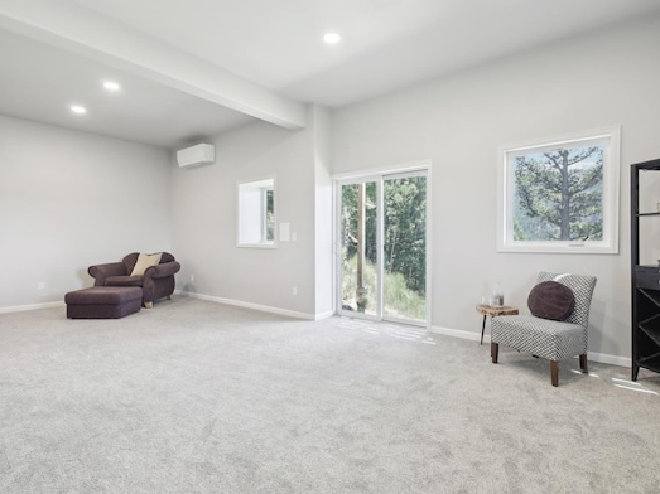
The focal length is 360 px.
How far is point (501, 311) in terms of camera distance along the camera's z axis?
3453mm

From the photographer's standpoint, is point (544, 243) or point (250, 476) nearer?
point (250, 476)

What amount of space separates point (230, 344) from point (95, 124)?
182 inches

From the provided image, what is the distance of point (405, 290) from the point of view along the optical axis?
4.64 m

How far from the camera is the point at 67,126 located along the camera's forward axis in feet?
19.7

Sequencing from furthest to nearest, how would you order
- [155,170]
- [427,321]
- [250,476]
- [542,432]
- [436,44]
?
[155,170] > [427,321] > [436,44] > [542,432] > [250,476]

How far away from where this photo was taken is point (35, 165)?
5.77m

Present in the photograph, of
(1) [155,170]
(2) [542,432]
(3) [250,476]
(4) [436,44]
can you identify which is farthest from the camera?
(1) [155,170]

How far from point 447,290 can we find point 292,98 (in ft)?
10.5

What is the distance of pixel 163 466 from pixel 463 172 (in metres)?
3.73

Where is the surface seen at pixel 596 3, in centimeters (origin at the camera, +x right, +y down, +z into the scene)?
(212, -194, 283)

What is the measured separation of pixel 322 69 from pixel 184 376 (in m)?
3.40

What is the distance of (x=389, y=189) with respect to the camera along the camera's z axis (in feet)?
15.7

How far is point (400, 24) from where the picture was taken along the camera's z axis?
3.12 metres

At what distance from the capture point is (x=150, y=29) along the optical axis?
10.6 feet

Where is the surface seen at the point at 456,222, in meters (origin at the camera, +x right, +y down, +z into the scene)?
(1.43, -0.28, 4.04)

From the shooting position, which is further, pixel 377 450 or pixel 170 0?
pixel 170 0

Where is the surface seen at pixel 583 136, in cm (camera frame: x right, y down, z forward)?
(232, -101, 325)

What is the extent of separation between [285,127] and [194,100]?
1.26m

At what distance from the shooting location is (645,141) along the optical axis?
3.00m

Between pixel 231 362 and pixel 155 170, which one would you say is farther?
pixel 155 170

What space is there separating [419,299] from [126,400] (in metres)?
3.27

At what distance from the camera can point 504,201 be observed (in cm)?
373
